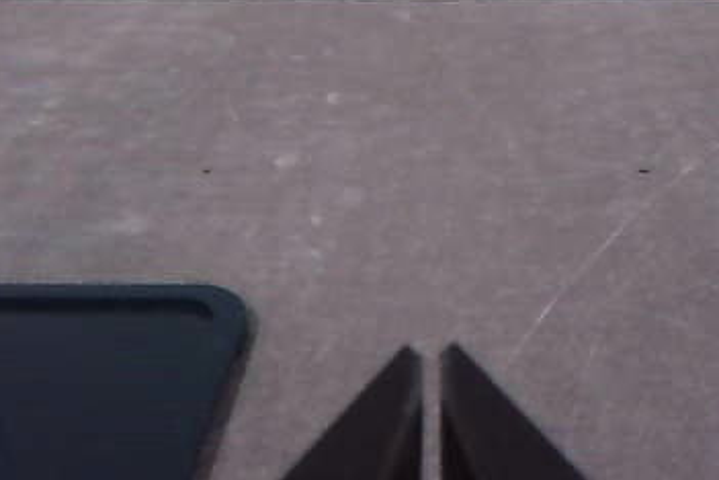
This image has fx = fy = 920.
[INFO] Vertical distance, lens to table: 227 millimetres
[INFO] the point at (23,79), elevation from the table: 0 millimetres
